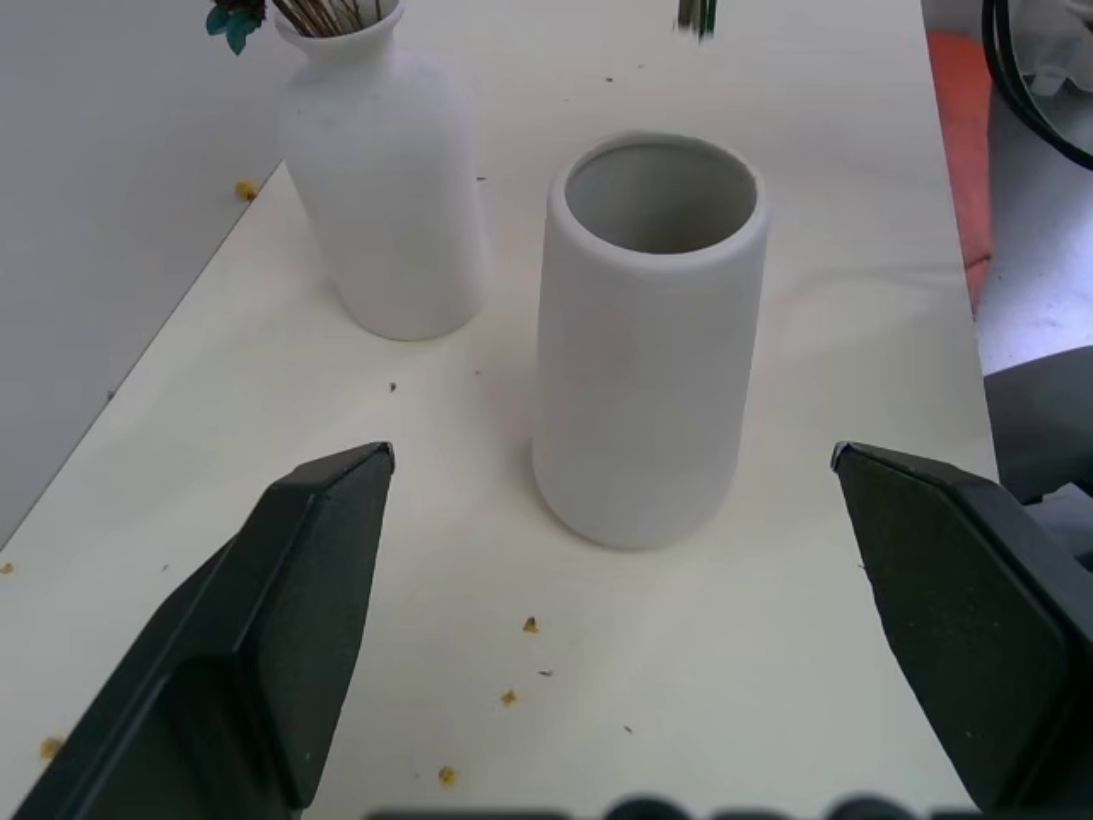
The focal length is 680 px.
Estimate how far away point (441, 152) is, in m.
0.261
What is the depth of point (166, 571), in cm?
26.8
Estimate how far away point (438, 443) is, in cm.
29.2
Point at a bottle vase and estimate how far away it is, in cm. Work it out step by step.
Pixel: (385, 190)
Endpoints: (291, 175), (475, 159)
Apparent size = √((475 - 291)² + (175 - 159)²) = 185 px
Real size ≈ 7.4 cm
Depth = focal length · real size / apparent size = 680 · 7.4 / 185 = 27.2 cm
